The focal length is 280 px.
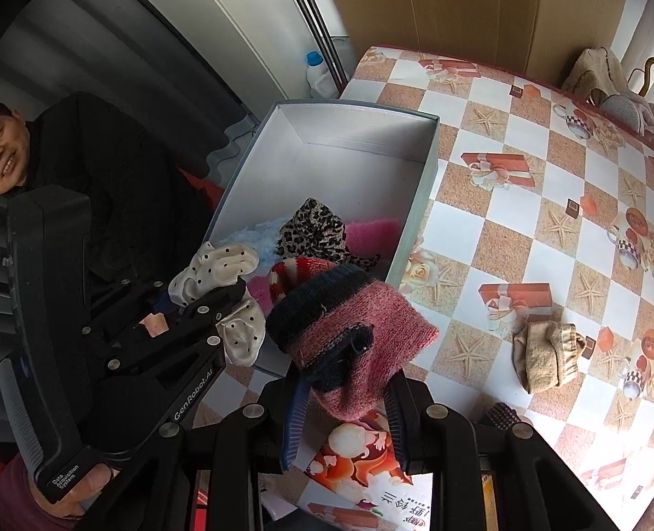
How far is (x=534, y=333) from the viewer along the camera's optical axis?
0.23 m

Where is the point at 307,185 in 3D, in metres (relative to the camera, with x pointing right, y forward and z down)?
(-0.027, 0.377, -0.110)

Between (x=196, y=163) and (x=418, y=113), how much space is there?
109.5 centimetres

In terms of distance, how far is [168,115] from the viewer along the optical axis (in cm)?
83.8

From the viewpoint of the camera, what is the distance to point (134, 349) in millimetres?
111

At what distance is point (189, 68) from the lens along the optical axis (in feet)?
2.57

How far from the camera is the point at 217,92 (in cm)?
94.2

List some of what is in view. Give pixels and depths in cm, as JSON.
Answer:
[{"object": "pink knit hat", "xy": [356, 333], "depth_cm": 9.2}, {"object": "checked table", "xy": [504, 227], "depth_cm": 28.4}]

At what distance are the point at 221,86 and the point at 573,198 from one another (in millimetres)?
1197

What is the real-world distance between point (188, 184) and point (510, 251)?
0.70 m

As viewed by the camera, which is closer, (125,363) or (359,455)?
(125,363)

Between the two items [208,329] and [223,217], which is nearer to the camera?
[208,329]

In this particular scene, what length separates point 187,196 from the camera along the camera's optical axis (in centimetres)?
62.1

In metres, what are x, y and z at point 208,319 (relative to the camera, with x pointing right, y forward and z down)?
(-0.065, 0.143, 0.028)

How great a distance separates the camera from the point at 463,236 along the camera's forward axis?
0.30m

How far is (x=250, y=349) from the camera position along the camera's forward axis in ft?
0.59

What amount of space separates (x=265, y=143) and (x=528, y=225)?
1.092 feet
